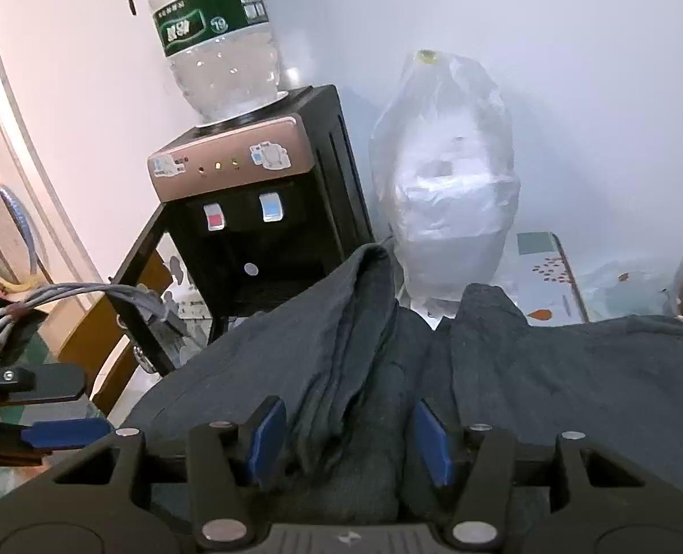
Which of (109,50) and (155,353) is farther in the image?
(109,50)

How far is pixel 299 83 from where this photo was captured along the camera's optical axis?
2.440 feet

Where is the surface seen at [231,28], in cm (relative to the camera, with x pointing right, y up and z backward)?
(-16.6, 37.7, -55.3)

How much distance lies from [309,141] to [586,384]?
19.09 inches

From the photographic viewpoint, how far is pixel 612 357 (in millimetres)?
206

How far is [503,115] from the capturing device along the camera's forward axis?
22.46 inches

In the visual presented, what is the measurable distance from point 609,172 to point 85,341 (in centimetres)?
108.1

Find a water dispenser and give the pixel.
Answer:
(252, 197)

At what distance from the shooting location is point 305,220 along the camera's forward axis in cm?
66.3

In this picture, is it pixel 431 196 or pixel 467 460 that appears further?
pixel 431 196

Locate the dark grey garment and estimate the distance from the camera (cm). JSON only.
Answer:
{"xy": [561, 374], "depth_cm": 20.4}

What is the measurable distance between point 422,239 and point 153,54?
29.00 inches

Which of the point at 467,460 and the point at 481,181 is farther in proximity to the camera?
the point at 481,181

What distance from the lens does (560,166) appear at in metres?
0.721

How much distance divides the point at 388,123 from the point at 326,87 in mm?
198

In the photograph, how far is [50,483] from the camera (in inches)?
2.21

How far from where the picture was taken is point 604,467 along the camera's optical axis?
68 mm

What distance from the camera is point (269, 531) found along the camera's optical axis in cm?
5.5

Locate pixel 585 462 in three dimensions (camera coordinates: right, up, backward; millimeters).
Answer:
(51, -38, -72)

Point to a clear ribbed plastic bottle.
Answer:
(212, 31)
